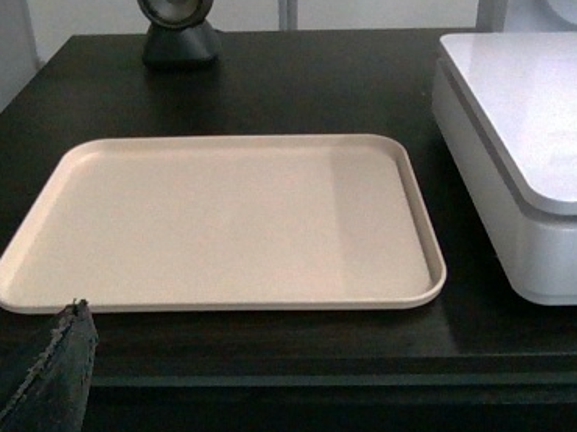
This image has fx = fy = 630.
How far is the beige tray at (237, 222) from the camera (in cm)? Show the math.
True size ≈ 30.2 cm
Edges: (21, 226), (428, 220)
Size in the image = sqrt((428 - 21)^2 + (226 - 220)^2) = 407 px
Depth = focal length * true size / size in the image = 630 * 30.2 / 407 = 46.7 cm
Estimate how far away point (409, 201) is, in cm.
49.5
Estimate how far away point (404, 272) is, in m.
0.426
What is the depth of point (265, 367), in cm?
37.2
